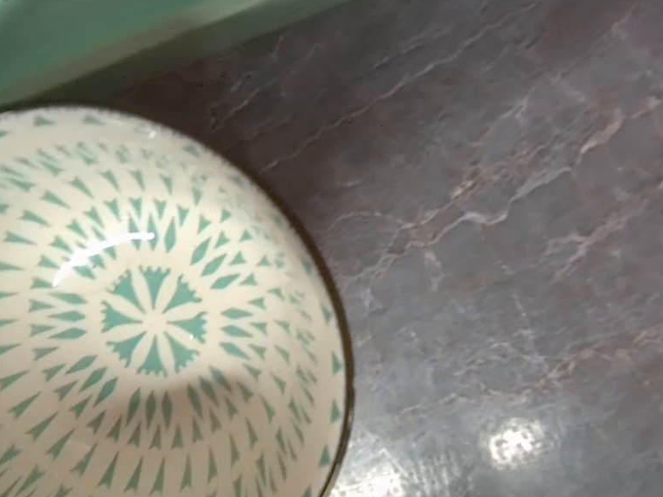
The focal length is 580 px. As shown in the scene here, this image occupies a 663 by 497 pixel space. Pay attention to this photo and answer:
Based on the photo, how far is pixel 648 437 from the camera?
19.7 centimetres

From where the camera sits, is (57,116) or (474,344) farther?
(474,344)

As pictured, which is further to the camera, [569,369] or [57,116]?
[569,369]

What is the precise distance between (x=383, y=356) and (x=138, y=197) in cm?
9.0

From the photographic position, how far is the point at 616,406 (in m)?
0.20

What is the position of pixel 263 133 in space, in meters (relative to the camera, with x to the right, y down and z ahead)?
(-0.022, -0.032, 0.179)

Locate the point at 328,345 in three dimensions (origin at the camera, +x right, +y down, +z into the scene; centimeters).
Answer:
(-0.2, 2.1, 13.0)

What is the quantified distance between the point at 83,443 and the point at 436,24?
0.509 ft

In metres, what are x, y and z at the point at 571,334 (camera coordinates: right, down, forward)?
(0.072, 0.026, 0.191)

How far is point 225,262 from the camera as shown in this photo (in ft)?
0.56

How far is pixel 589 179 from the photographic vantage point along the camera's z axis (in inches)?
7.25

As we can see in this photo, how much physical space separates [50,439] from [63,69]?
0.10 metres

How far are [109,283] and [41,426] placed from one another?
0.05 meters

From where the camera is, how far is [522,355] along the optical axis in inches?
7.55

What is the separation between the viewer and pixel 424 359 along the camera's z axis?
19.1cm

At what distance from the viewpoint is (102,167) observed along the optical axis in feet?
0.48

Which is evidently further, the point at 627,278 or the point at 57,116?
the point at 627,278

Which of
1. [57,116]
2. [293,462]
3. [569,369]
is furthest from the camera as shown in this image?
[569,369]

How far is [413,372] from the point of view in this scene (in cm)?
19.2

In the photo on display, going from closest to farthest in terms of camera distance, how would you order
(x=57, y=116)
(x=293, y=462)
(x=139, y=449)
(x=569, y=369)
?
(x=57, y=116) < (x=293, y=462) < (x=139, y=449) < (x=569, y=369)

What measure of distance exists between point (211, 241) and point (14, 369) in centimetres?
7.0

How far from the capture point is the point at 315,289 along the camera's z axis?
127 millimetres

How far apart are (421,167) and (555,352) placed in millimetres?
69
